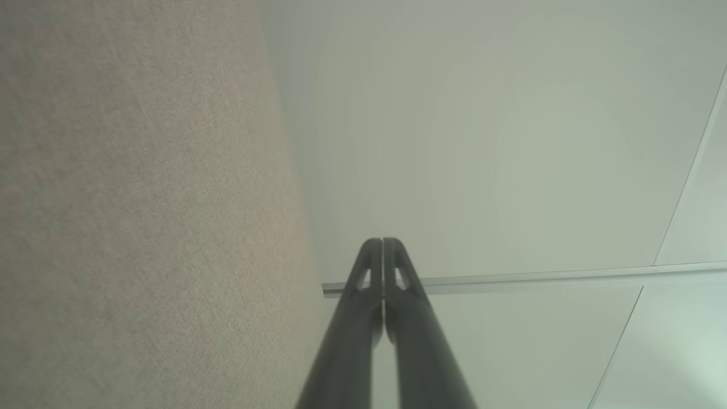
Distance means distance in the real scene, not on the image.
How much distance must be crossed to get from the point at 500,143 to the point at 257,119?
1.550 feet

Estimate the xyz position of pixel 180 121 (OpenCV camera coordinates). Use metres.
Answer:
(-0.115, -0.052, 0.212)

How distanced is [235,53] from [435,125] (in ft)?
1.334

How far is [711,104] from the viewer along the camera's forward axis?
560mm

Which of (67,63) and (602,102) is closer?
(67,63)

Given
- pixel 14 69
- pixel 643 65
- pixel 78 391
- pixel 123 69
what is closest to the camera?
pixel 14 69

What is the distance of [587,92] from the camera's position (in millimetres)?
568

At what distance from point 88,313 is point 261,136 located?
0.218 meters

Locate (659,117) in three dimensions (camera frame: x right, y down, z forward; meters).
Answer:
(0.557, -0.165, 0.574)

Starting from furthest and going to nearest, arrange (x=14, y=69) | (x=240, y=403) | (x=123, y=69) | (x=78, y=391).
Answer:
(x=240, y=403)
(x=123, y=69)
(x=78, y=391)
(x=14, y=69)

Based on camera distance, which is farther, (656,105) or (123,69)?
(656,105)

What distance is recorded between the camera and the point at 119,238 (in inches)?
6.58

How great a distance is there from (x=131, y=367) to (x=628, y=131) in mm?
784

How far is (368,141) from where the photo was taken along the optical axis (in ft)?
2.120

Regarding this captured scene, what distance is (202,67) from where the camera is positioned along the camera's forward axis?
0.238 metres

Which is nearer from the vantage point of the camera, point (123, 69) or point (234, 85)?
point (123, 69)

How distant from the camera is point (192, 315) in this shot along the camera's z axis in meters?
0.217

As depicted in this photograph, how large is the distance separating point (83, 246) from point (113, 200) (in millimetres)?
25

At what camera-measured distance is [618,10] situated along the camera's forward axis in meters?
0.505

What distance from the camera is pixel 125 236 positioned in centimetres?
17.1

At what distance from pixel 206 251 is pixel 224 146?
8.3cm

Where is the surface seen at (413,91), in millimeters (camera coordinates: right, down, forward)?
(89, -205, 596)

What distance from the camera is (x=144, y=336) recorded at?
180 millimetres
